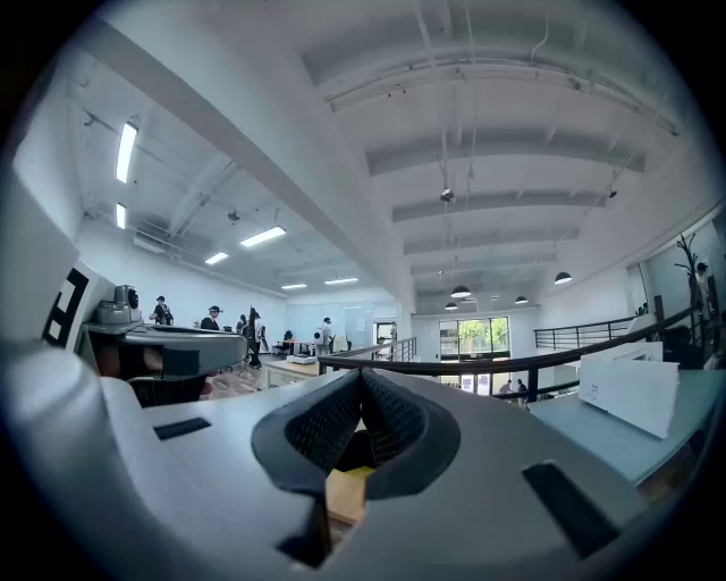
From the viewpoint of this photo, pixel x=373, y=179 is 2.7 m away.
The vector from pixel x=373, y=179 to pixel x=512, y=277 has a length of 5.9 m.
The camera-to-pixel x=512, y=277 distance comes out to 5.0 m.
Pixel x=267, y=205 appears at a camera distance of 3.1 m.
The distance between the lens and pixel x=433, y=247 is 4.5 m.
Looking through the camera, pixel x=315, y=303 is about 6.4 m away.
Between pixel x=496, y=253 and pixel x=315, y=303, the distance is 6.4 m.
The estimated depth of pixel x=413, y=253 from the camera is 4.6 m.
